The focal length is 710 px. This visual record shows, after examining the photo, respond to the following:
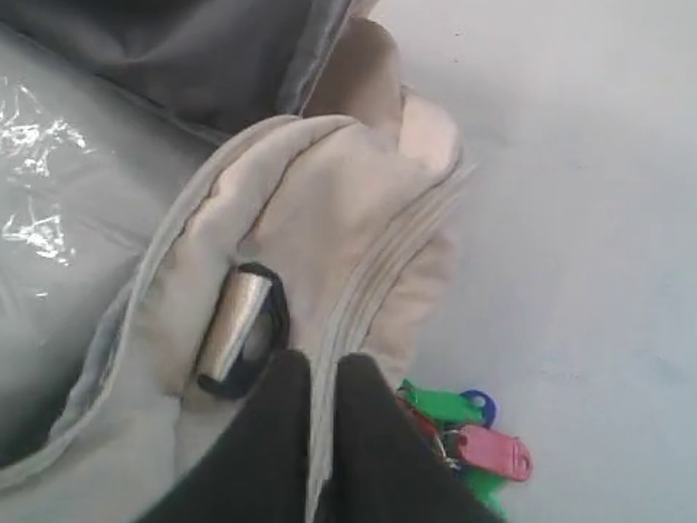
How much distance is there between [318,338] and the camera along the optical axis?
0.271m

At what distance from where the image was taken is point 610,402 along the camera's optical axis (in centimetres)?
40.9

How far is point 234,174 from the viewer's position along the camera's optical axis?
0.254 metres

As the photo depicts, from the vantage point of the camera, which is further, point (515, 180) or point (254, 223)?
point (515, 180)

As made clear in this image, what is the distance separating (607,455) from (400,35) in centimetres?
28.8

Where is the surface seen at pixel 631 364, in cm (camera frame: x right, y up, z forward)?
(16.1, -5.8, 42.0)

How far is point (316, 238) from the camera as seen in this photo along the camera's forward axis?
0.271 metres

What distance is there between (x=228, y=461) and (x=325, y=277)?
0.193 metres

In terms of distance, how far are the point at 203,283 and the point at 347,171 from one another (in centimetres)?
6.7

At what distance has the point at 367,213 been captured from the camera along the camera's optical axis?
0.872ft

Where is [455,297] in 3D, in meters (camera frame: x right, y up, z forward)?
(0.062, -0.021, 0.415)

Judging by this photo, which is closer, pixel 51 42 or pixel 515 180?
pixel 51 42

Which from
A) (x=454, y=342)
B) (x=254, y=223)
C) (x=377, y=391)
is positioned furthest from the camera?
(x=454, y=342)

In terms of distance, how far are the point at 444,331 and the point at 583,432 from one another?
90 mm

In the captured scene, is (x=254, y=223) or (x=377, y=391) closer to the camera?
(x=377, y=391)

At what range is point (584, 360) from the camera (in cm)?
41.6

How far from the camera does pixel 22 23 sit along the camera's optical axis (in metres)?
0.318

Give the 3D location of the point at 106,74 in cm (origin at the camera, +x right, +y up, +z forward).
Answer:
(-10.6, 8.2, 30.5)

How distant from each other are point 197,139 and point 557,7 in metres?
0.309

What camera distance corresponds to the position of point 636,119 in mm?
487

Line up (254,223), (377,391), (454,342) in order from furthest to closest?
(454,342), (254,223), (377,391)

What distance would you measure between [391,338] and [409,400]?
0.307 ft

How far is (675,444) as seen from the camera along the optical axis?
0.407 metres
